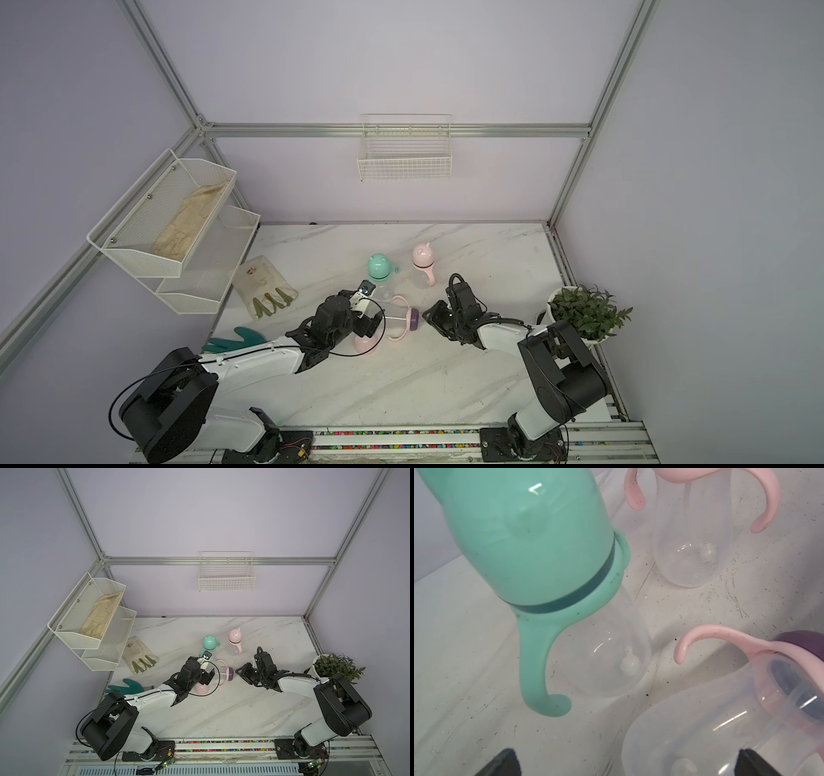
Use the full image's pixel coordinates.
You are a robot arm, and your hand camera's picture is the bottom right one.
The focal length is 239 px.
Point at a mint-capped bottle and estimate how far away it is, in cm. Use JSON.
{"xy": [524, 528], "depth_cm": 8.4}
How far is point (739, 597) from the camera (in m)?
0.245
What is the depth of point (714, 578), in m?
0.263
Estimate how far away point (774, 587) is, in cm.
24.3
